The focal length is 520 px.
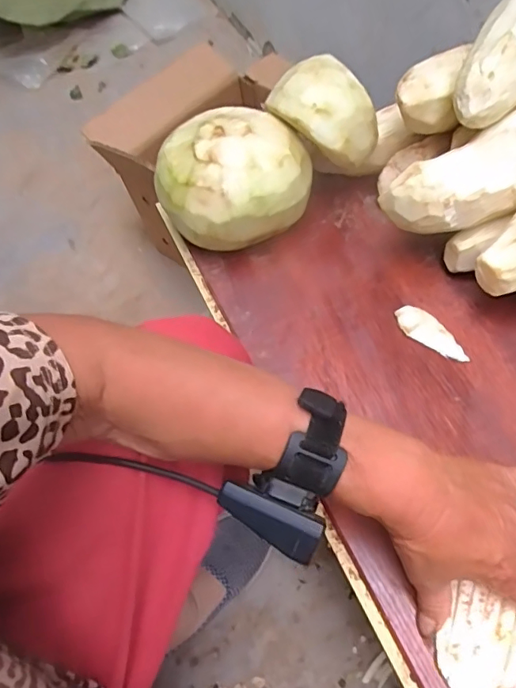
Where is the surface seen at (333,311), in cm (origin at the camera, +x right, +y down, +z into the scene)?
(7.3, -2.9, 48.7)

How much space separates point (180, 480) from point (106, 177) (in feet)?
2.704

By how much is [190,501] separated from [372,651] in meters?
0.379

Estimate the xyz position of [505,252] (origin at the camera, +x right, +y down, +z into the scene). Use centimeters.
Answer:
(19.9, -7.2, 40.7)

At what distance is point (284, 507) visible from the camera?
311mm

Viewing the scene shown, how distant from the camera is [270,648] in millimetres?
593

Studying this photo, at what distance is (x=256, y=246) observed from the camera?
0.525m

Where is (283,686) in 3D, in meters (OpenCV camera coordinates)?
(0.030, 0.391, 0.569)

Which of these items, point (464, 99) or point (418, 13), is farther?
point (418, 13)

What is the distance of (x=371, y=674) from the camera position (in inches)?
22.27

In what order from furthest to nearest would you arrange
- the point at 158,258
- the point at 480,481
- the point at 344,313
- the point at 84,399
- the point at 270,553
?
the point at 158,258
the point at 270,553
the point at 344,313
the point at 480,481
the point at 84,399

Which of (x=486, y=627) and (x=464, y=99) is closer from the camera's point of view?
(x=486, y=627)

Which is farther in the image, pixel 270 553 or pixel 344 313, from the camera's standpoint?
pixel 270 553

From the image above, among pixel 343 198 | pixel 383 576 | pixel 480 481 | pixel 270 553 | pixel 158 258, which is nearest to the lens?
pixel 480 481

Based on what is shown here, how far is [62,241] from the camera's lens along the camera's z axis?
0.993m

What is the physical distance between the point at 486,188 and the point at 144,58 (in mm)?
1021

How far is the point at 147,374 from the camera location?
28.3 cm

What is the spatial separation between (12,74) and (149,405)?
4.100 feet

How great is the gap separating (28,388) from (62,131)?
1.017 meters

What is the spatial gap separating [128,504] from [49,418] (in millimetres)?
112

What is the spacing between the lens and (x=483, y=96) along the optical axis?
395mm

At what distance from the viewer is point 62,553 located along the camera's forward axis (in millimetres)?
347

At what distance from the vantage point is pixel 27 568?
13.74 inches
